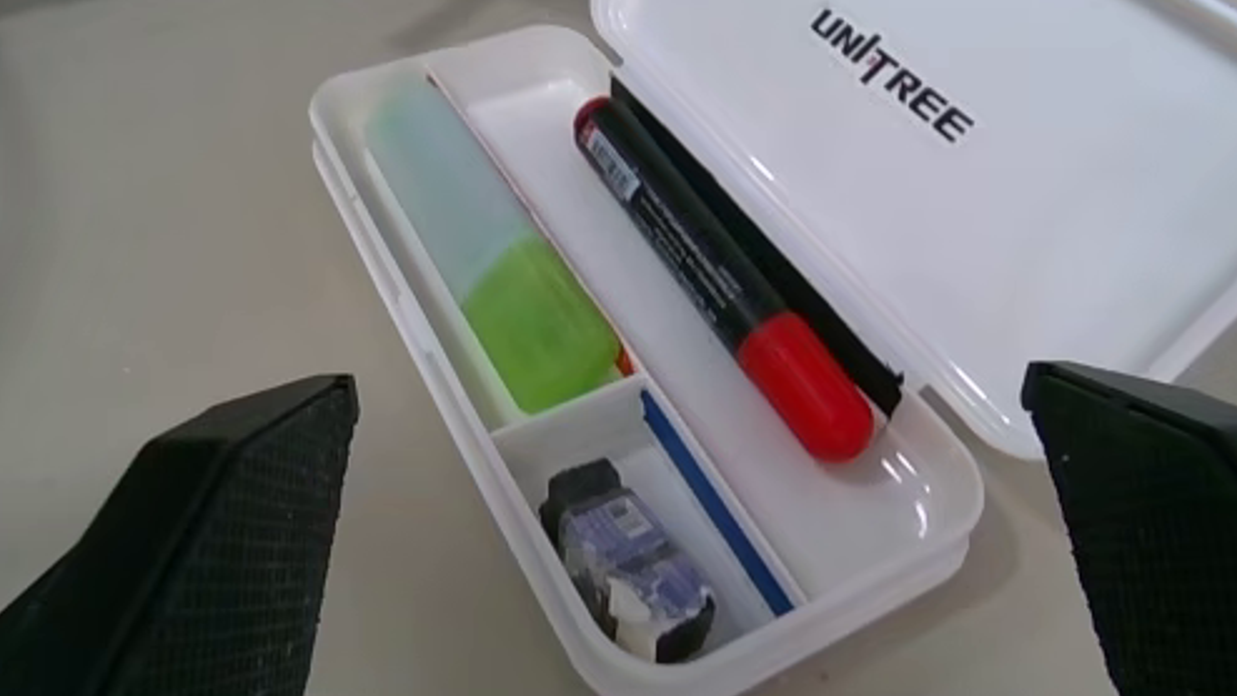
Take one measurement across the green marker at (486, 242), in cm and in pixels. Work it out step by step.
Real size ≈ 2.7 cm
Edge pixels: (439, 271), (527, 218)
Size in pixels = sqrt((527 - 439)^2 + (271 - 218)^2) = 103 px
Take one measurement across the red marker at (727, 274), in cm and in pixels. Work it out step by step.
Real size ≈ 1.7 cm
Edge pixels: (694, 301), (747, 259)
Size in pixels = sqrt((747 - 694)^2 + (301 - 259)^2) = 68 px
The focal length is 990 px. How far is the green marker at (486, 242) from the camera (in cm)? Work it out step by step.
Distance from the camera = focal length * real size / size in pixels = 990 * 2.7 / 103 = 26.0 cm
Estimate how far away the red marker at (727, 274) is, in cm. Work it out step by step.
Distance from the camera = focal length * real size / size in pixels = 990 * 1.7 / 68 = 24.8 cm
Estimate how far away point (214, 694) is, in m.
0.066
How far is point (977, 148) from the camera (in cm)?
21.8
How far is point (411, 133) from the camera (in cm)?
29.1
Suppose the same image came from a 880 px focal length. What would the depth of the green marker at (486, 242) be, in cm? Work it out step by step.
Distance from the camera = focal length * real size / size in pixels = 880 * 2.7 / 103 = 23.1 cm
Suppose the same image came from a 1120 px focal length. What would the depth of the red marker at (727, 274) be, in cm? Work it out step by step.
Distance from the camera = focal length * real size / size in pixels = 1120 * 1.7 / 68 = 28.0 cm
